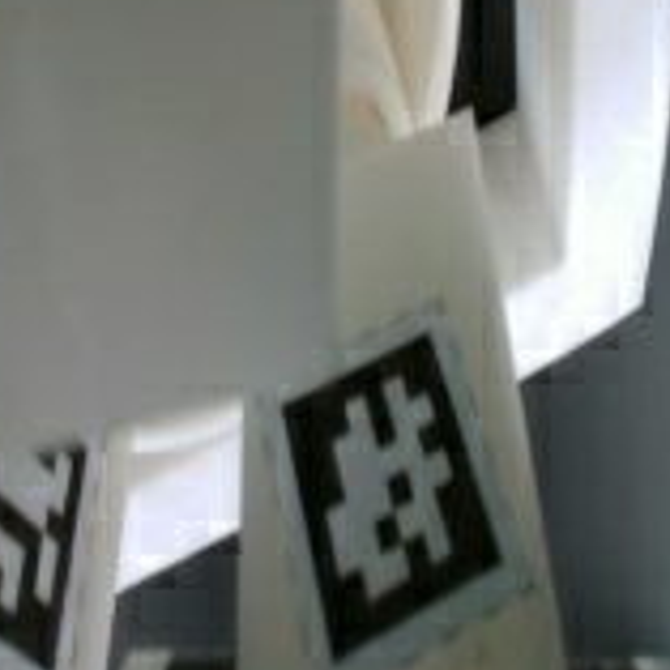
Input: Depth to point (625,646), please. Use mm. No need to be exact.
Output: 324 mm
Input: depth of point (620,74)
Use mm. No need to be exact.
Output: 120 mm
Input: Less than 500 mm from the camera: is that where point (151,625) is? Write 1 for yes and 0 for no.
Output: 1
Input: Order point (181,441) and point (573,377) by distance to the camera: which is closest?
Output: Point (181,441)
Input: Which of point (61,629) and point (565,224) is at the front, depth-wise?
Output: Point (61,629)
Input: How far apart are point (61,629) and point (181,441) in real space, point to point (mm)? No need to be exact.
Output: 50 mm
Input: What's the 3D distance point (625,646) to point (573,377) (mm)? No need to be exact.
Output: 147 mm
